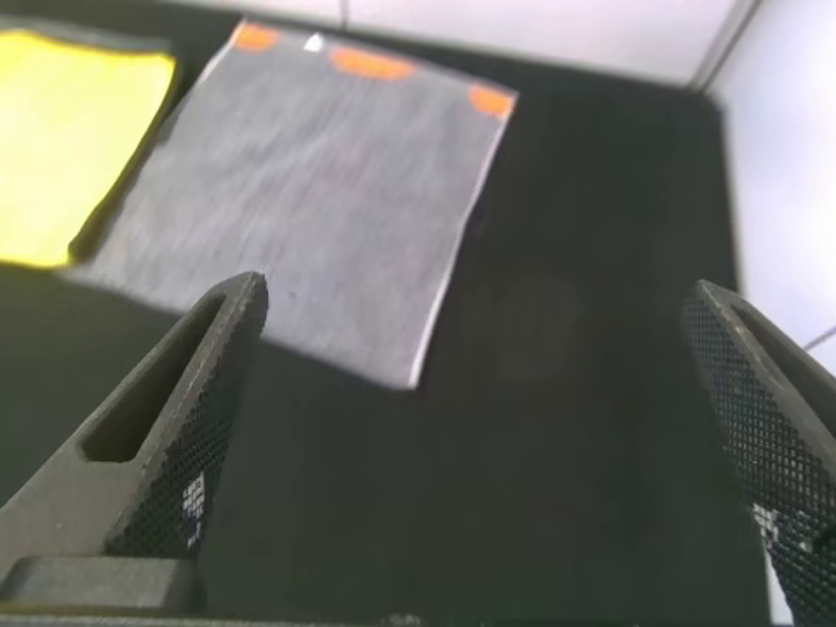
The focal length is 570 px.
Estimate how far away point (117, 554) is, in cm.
6.6
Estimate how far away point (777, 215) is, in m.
0.473
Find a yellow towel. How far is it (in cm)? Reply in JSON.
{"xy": [9, 129], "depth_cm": 54.0}
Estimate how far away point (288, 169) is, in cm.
53.2
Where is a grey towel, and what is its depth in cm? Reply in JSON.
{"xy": [312, 175], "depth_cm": 53.0}
